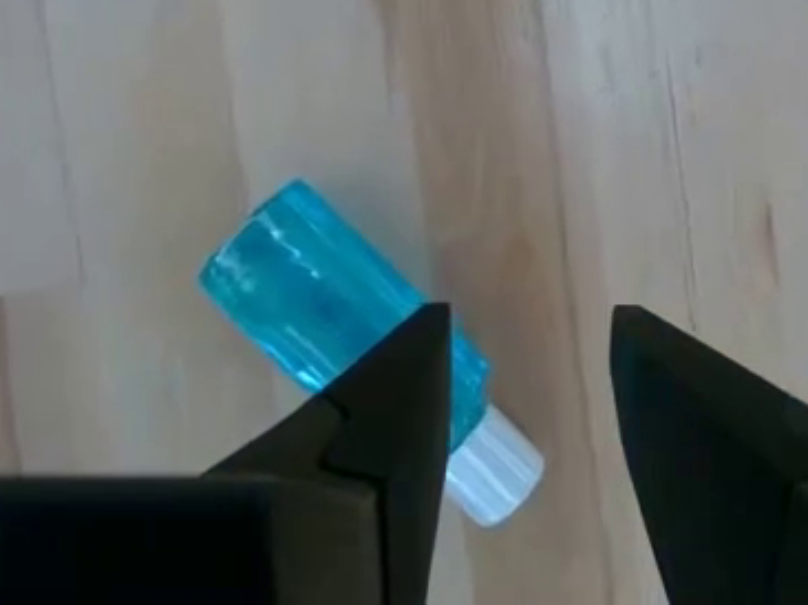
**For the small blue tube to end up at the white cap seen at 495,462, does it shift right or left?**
right

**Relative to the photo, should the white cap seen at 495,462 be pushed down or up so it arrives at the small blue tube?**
up

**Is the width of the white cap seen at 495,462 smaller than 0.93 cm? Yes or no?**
no

